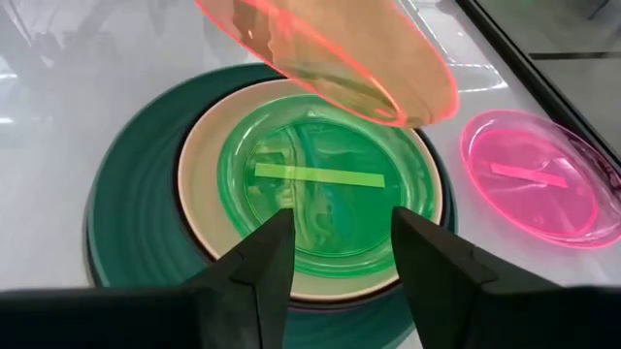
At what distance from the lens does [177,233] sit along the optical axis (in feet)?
0.729

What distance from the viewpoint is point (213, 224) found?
196 millimetres

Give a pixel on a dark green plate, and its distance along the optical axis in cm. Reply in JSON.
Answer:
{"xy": [136, 209], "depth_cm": 21.5}

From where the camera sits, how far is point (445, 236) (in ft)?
0.268

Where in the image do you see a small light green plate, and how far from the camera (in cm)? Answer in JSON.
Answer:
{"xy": [320, 189], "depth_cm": 23.9}

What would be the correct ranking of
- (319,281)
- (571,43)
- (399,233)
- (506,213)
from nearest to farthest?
(399,233) → (319,281) → (506,213) → (571,43)

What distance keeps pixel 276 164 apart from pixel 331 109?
7.1 centimetres

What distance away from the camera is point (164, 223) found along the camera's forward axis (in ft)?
0.726

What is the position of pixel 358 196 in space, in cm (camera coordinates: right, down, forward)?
(3.6, 1.5, 24.0)

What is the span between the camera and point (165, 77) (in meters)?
0.328

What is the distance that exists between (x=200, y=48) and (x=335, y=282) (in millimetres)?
307

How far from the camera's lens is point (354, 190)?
9.52 inches

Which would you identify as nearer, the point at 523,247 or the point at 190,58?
the point at 523,247

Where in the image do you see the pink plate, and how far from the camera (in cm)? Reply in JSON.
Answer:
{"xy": [534, 184], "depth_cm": 30.2}

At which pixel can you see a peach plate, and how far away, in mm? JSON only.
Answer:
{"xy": [199, 159], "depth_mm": 217}

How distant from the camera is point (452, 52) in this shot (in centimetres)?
41.4

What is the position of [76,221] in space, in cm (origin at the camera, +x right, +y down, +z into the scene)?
(-17.6, 3.4, 23.4)

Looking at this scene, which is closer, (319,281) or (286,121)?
(319,281)

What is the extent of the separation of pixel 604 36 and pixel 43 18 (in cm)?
336.2

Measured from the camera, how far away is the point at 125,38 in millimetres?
358

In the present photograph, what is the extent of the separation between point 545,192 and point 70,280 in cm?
40.1
